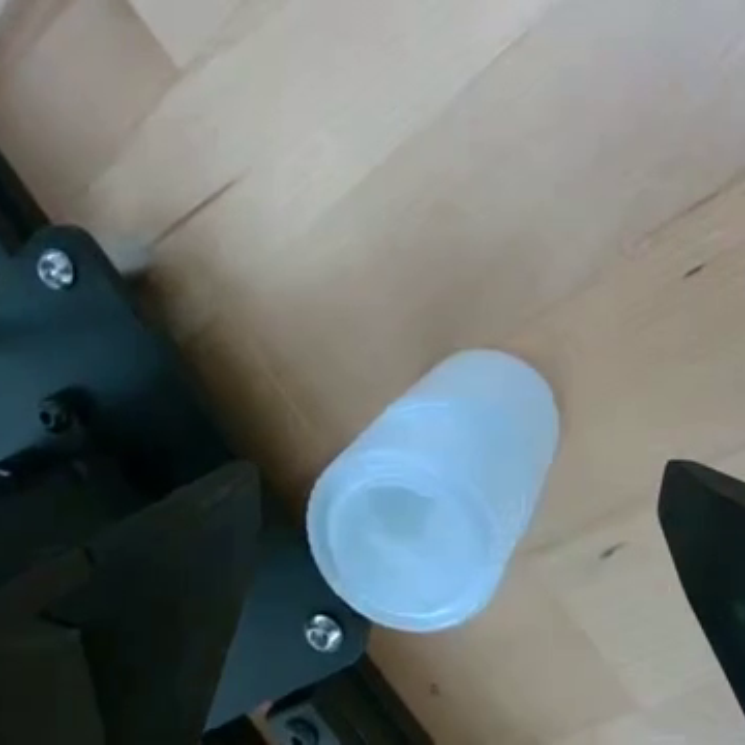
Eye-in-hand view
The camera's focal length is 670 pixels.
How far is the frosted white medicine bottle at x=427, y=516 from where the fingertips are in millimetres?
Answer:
12
